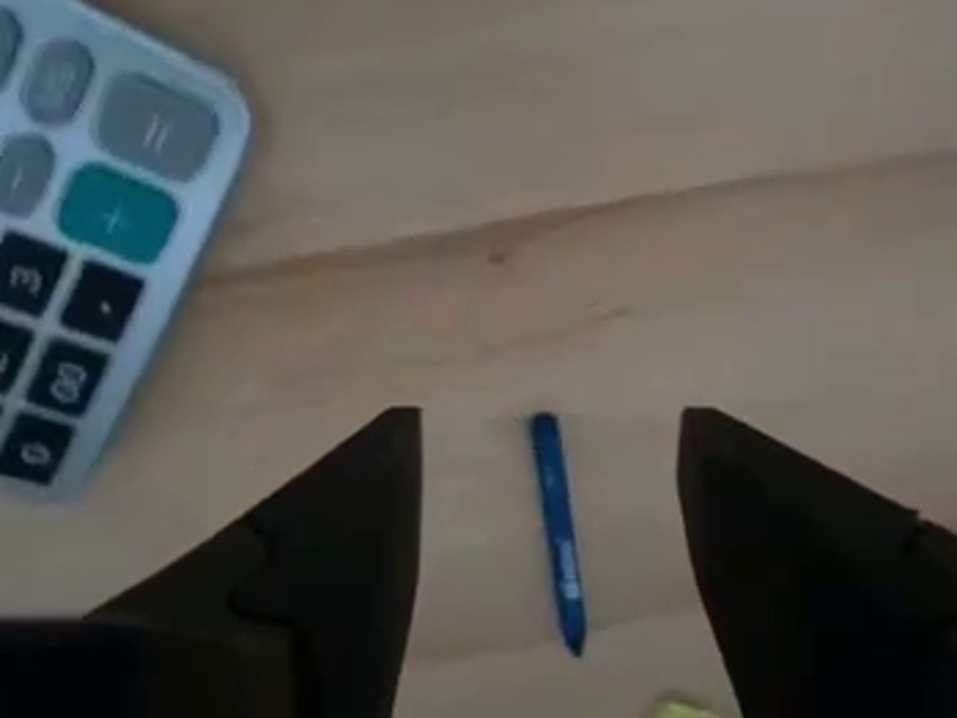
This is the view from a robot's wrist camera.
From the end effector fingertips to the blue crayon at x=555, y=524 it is 15.8 centimeters.
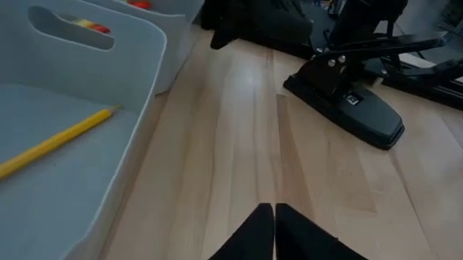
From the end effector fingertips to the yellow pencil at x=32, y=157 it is 17.4 centimeters.
